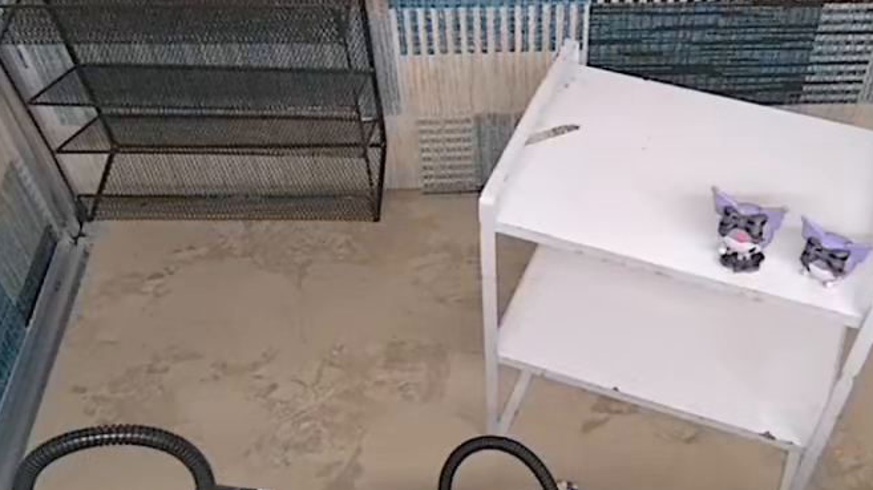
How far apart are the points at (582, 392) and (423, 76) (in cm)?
46.2
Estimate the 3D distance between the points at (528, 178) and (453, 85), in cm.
41.1
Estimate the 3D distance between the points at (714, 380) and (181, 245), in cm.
67.1
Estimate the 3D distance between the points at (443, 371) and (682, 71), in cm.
43.4
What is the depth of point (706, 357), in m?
0.884
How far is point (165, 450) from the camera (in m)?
0.496
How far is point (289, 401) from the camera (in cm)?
105.2
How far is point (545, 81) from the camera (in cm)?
82.4
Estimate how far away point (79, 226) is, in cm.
124.6
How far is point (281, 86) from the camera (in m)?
1.147
